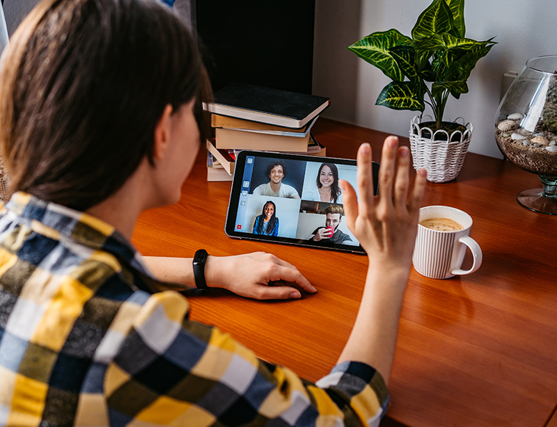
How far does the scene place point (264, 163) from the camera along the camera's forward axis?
1.01 m

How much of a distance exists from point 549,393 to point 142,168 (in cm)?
56

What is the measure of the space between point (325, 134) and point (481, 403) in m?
0.91

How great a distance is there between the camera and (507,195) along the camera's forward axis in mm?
1111

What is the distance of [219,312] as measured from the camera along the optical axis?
80 centimetres

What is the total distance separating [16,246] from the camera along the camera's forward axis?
52 cm

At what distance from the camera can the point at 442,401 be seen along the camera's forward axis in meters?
0.64

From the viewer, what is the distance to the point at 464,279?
2.84 ft

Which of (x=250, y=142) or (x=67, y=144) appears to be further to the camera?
(x=250, y=142)

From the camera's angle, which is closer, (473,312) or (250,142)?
(473,312)

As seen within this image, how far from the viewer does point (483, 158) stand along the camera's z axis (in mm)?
1290

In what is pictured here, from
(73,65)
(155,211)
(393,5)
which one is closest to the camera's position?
(73,65)

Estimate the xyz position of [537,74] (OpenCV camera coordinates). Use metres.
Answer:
(0.48, -0.26, 0.97)

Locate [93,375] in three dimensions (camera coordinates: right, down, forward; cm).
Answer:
(-16, 14, 44)

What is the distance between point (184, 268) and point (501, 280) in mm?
520

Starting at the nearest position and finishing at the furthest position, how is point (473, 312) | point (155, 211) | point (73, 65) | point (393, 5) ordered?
point (73, 65)
point (473, 312)
point (155, 211)
point (393, 5)

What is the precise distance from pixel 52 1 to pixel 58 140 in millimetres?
148

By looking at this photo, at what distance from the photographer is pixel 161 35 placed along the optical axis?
0.52 m

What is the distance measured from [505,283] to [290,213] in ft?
1.26

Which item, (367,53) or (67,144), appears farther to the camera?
(367,53)

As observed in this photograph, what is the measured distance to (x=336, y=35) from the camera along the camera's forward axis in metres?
1.45

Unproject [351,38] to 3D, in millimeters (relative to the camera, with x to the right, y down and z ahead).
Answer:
(200, -476, 1425)

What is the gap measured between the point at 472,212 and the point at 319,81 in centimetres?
69
